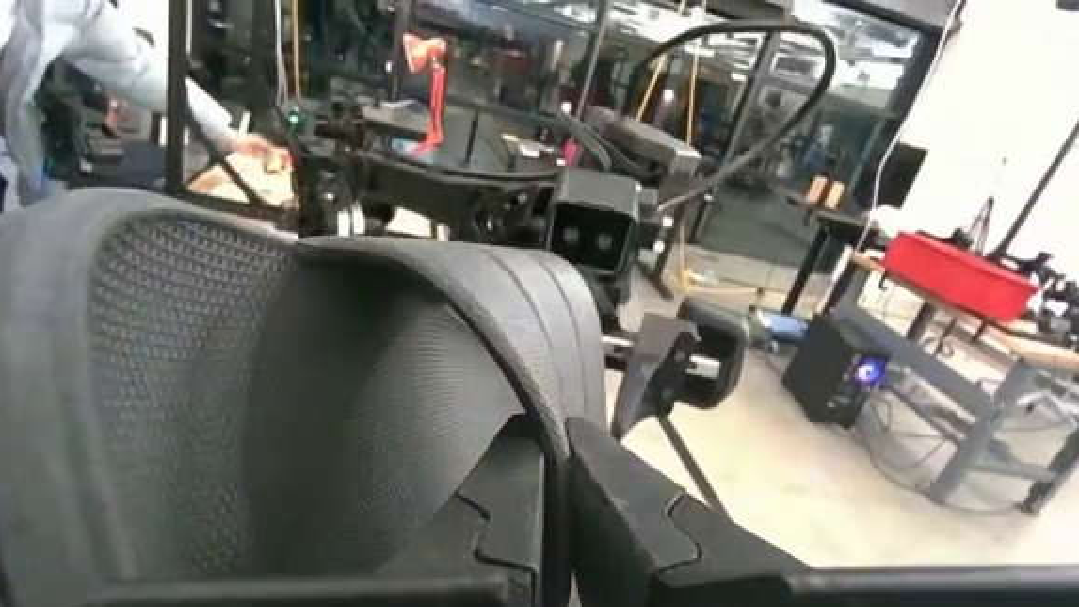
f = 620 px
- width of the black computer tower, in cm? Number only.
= 50
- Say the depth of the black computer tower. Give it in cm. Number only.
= 345
